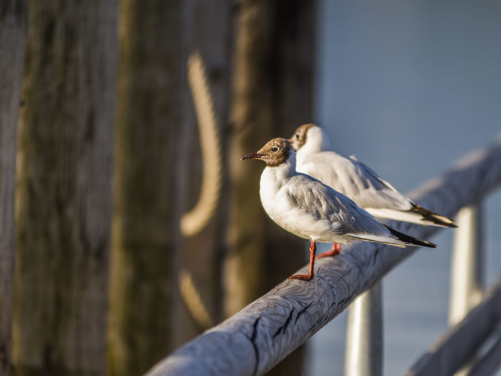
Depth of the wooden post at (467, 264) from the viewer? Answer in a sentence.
The estimated depth of the wooden post at (467, 264) from the camera is 207cm.
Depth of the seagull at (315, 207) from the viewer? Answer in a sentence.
The estimated depth of the seagull at (315, 207) from the camera is 116cm.
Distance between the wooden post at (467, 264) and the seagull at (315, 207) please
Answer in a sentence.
The direct distance between the wooden post at (467, 264) and the seagull at (315, 207) works out to 104cm.
